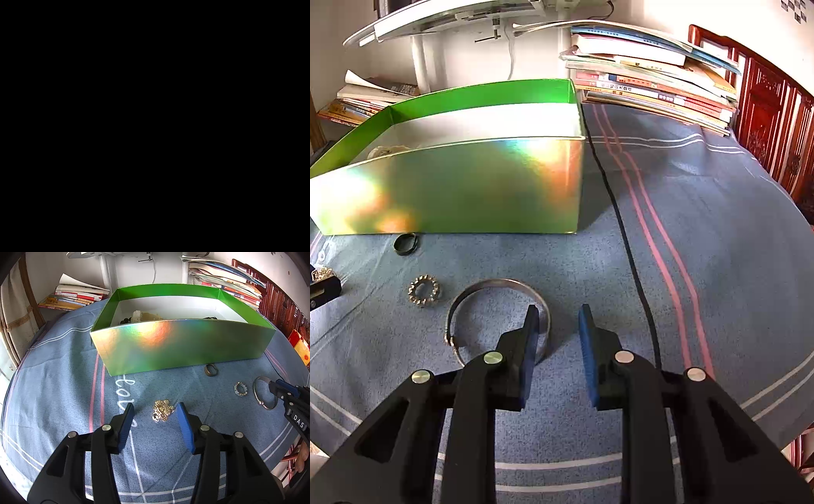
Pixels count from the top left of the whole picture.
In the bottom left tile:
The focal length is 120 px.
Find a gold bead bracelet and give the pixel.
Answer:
(162,410)

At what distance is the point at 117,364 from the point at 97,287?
0.40 m

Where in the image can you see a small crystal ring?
(241, 389)

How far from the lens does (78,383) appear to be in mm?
151

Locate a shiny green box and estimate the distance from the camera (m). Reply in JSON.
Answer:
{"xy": [174, 345], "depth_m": 0.125}

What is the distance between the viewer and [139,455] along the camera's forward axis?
10.0cm

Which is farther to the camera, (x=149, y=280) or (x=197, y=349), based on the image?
(x=149, y=280)

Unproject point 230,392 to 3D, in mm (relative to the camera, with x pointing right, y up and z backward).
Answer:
(101, -24, -135)

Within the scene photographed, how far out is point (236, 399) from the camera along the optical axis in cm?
12.8

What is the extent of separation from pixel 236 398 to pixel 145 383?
0.406ft

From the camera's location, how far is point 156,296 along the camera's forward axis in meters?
0.24

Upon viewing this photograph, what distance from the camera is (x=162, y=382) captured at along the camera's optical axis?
150 mm

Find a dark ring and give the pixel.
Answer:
(211, 370)

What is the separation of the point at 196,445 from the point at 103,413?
0.11 m

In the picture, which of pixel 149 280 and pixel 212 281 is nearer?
pixel 212 281

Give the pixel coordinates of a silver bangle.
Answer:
(259, 391)

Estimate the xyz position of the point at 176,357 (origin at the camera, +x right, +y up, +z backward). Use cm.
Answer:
(2.6, 2.1, -14.2)

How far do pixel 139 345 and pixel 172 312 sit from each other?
0.20 metres

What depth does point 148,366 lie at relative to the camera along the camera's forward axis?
149mm

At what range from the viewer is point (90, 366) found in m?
0.17

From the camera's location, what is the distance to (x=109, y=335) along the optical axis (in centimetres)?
10.2

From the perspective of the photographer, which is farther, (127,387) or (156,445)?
(127,387)
